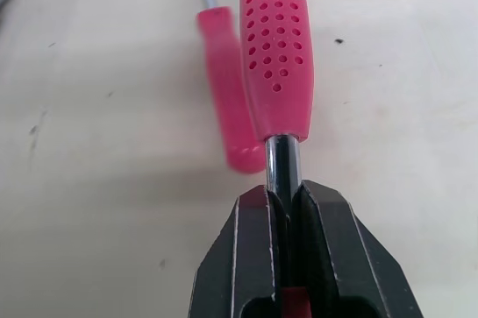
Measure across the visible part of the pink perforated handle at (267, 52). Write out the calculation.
Real size ≈ 2.1 cm
Opposite edges: (242, 54), (311, 49)
Size in pixels = sqrt((311 - 242)^2 + (54 - 49)^2) = 69 px
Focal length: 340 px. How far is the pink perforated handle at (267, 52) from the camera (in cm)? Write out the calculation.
Depth = focal length * real size / size in pixels = 340 * 2.1 / 69 = 10.3 cm
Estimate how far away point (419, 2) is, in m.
0.17
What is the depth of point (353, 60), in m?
0.16
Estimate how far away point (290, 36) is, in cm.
10.4
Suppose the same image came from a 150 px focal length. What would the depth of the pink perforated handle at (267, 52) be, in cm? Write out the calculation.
Depth = focal length * real size / size in pixels = 150 * 2.1 / 69 = 4.6 cm
